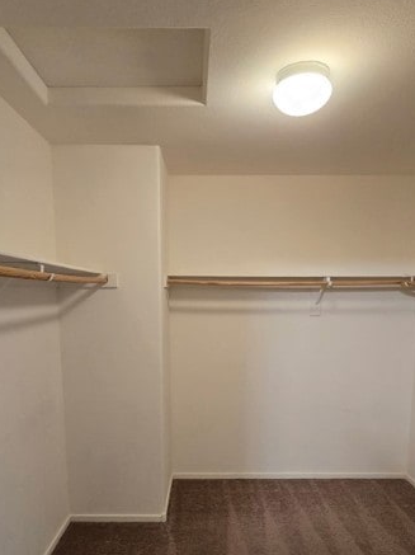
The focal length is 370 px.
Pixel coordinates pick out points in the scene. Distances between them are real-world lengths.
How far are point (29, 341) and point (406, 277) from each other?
2.67 meters

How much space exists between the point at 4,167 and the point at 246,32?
1.21 meters

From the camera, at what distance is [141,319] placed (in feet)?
7.95

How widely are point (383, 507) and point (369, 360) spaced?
112cm

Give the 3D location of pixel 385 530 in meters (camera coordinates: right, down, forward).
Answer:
(1.18, 1.69, 2.21)

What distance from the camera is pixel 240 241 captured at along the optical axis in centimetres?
308

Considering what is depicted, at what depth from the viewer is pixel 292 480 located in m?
2.88

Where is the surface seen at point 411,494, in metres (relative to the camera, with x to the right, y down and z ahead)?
(1.60, 1.71, 2.67)

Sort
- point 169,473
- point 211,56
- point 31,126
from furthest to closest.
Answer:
point 169,473, point 31,126, point 211,56

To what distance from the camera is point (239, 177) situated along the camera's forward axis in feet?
10.2

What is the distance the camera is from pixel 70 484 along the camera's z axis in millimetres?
2317

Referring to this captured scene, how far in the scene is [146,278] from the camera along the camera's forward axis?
245 cm

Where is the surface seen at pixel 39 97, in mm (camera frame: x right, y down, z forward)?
(-781, -791, 1927)

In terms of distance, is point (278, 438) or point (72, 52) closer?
point (72, 52)

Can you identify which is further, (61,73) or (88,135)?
(88,135)

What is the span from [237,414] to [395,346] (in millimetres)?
1396

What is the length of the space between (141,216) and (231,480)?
220cm

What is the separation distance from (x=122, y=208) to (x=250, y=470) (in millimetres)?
2274

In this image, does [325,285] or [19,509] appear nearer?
[19,509]

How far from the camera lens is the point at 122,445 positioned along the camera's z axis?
235 centimetres

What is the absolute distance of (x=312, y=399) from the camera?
2974 mm

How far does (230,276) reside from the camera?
296 cm

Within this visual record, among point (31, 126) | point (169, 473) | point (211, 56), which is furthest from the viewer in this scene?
point (169, 473)
